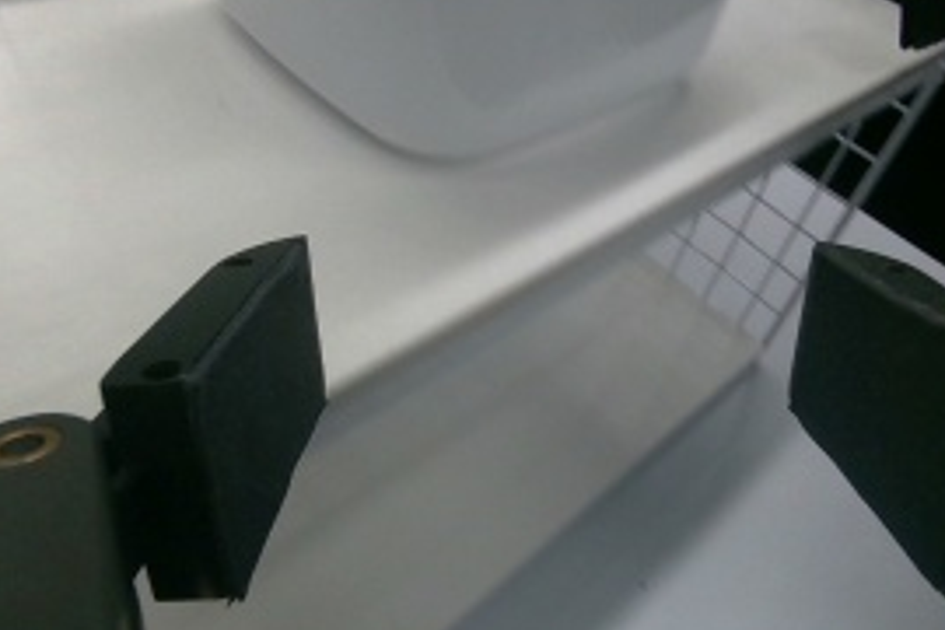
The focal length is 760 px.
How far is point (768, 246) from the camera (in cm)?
49.3
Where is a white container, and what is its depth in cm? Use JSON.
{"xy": [474, 12], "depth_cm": 14.7}
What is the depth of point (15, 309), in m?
0.128
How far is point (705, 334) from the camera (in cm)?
42.0
